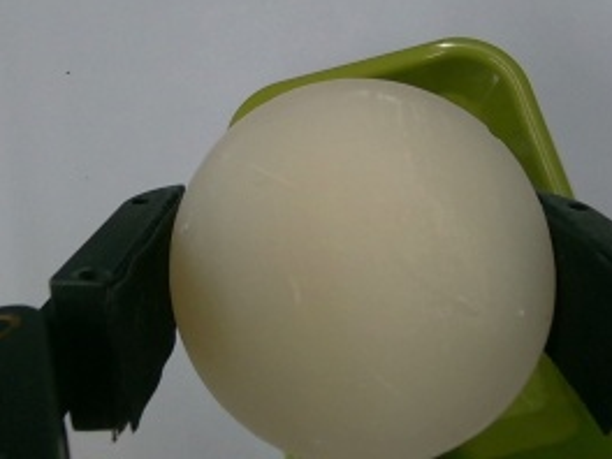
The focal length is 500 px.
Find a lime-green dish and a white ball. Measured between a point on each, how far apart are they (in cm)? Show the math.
Lime-green dish: pixel (460, 68), depth ≈ 15.3 cm
White ball: pixel (365, 258), depth ≈ 7.3 cm
Gap across the image ≈ 6.0 cm
Depth gap = 15.3 - 7.3 = 8.0 cm
Straight-line distance = sqrt(gap across the image^2 + depth gap^2) = sqrt(6.0^2 + 8.0^2) = 10.0 cm
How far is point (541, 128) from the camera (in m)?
0.141
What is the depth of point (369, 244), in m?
0.073
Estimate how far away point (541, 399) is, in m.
0.146
